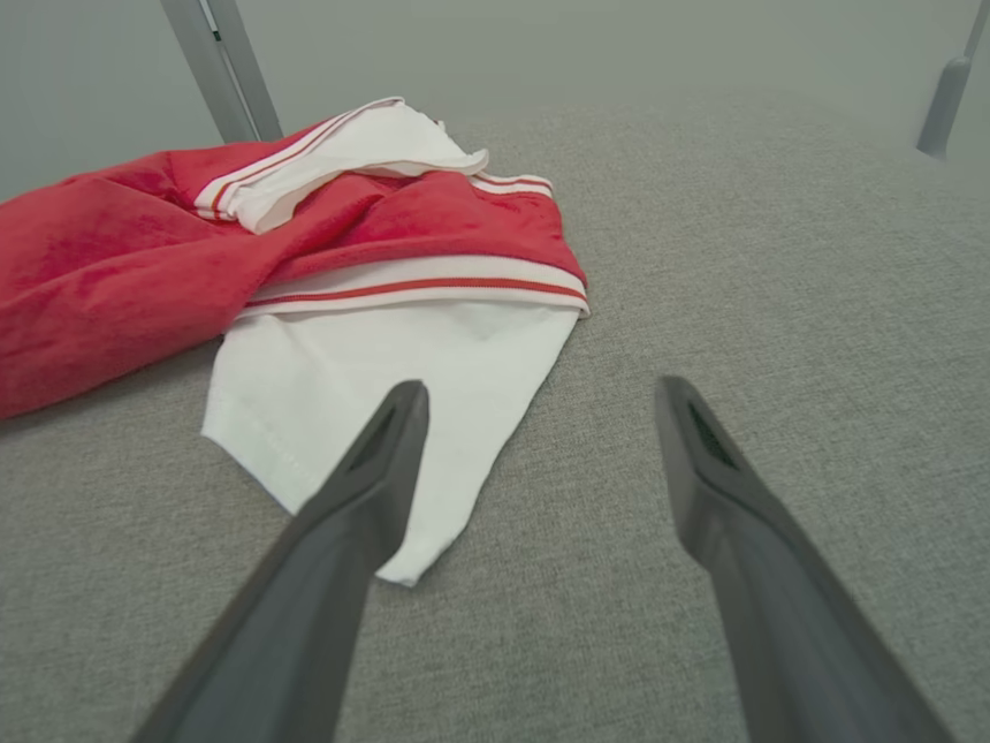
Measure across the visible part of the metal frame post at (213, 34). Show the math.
True size ≈ 7.5 cm
Opposite edges: (181, 48), (241, 23)
Apparent size = √((241 − 181)² + (48 − 23)²) = 65 px
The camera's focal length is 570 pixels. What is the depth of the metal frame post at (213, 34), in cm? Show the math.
Distance = focal length × true size ÷ apparent size = 570 × 7.5 ÷ 65 = 65.8 cm
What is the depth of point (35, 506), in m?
0.186
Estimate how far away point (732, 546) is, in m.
0.073
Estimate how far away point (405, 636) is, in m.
0.154
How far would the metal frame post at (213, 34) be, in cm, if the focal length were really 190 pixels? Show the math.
Distance = focal length × true size ÷ apparent size = 190 × 7.5 ÷ 65 = 21.9 cm
